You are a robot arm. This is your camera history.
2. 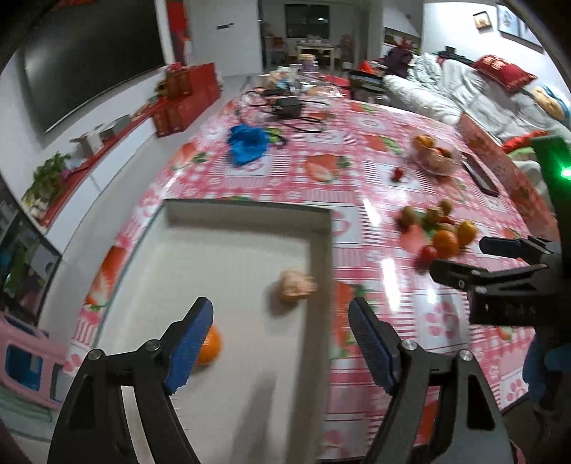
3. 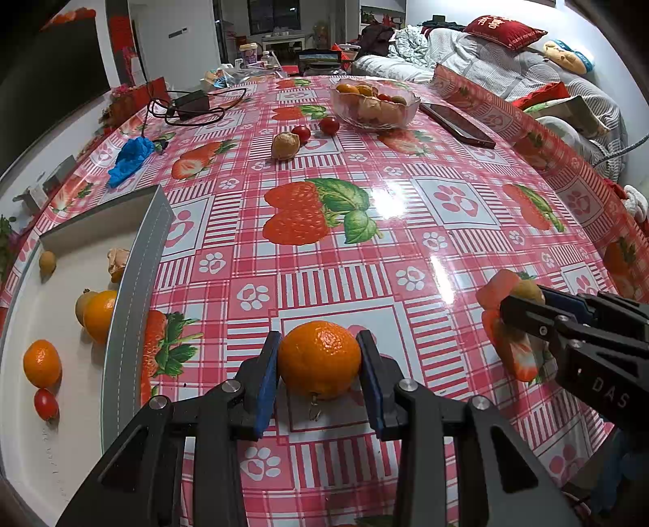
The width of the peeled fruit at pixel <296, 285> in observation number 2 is 1.2 inches.
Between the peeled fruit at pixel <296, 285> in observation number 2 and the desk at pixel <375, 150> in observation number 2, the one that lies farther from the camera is the desk.
